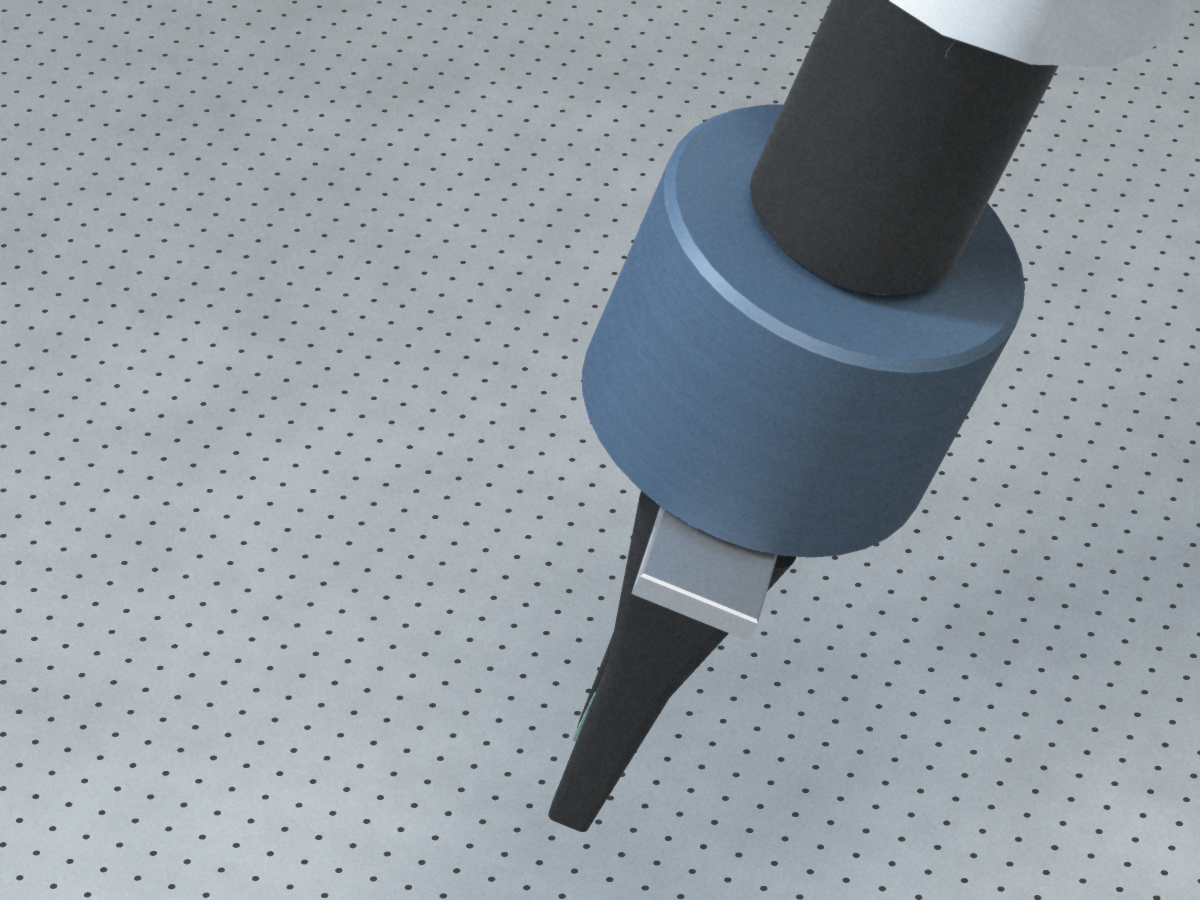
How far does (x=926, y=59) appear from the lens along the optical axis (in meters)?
0.596

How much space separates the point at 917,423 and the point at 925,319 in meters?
0.019

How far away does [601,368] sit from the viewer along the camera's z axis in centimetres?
66.4

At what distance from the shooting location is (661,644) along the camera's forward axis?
2.272 ft

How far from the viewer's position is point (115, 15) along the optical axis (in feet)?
5.671

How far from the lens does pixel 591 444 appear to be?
1.450 meters

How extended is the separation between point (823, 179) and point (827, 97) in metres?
0.015

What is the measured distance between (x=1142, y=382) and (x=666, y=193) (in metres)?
0.871

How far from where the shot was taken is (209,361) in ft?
4.914

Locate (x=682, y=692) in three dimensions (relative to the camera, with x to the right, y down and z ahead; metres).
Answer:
(0.031, 0.092, 1.327)

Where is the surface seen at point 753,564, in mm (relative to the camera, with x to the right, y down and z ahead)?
(29, 22, 657)

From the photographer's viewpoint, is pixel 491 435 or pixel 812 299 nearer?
pixel 812 299

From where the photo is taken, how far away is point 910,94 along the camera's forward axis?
60.1cm

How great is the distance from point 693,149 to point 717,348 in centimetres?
4.2

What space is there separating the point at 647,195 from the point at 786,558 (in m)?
0.939

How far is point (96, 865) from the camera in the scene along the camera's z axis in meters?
1.254

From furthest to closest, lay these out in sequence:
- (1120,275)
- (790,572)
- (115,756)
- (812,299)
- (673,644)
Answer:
(1120,275), (790,572), (115,756), (673,644), (812,299)

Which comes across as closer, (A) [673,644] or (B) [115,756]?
(A) [673,644]

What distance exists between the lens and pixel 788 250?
632 mm

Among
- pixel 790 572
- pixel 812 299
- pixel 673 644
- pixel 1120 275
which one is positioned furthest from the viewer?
pixel 1120 275

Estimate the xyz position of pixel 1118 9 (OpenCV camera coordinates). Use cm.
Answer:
(8.5, -7.2, 57.3)

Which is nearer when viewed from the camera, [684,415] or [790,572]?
[684,415]

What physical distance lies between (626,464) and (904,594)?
0.724 meters
